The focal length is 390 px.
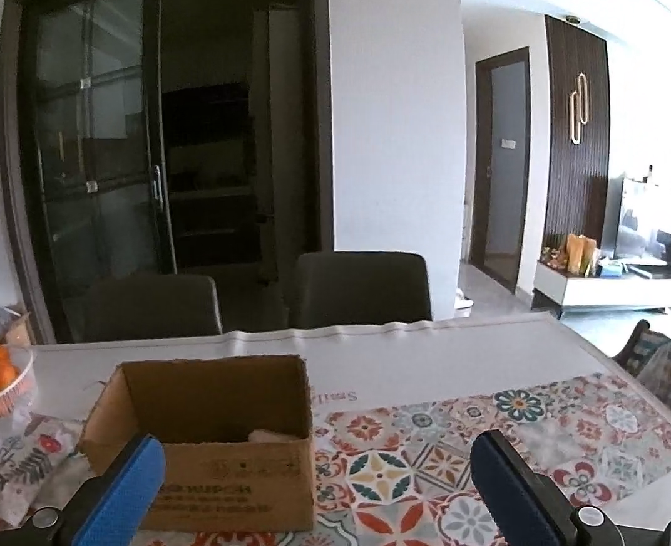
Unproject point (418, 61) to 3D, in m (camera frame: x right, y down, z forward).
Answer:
(0.362, -0.924, 1.467)

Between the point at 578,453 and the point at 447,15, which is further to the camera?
the point at 447,15

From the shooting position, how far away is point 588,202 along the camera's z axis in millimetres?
2593

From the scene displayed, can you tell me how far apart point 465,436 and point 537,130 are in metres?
2.831

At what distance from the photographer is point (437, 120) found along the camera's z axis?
156.3 cm

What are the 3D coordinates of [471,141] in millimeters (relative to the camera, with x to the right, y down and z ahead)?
(1374, -1354, 3599)

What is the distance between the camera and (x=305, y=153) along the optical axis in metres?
1.733

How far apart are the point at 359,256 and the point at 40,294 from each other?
65.14 inches

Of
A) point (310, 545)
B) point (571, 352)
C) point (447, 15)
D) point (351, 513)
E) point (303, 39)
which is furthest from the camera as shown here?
point (303, 39)

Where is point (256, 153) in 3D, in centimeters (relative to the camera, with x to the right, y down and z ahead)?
(-36.1, -56.8, 173.9)

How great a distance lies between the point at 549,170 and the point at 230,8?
92.16 inches

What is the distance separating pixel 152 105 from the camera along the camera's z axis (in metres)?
1.443

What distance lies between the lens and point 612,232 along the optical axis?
266.7cm

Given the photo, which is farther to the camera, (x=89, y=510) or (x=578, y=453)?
(x=578, y=453)

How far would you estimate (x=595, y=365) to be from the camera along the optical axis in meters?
0.673

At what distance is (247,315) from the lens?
6.682 ft

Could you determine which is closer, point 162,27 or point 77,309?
point 162,27

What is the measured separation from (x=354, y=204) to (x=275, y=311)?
0.717 m

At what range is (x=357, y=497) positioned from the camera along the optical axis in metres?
0.410

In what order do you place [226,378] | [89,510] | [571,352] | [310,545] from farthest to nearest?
[571,352] > [226,378] > [310,545] > [89,510]

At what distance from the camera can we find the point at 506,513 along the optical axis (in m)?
0.078

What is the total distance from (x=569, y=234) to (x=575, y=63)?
1.378 meters

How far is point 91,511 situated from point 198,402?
419 mm
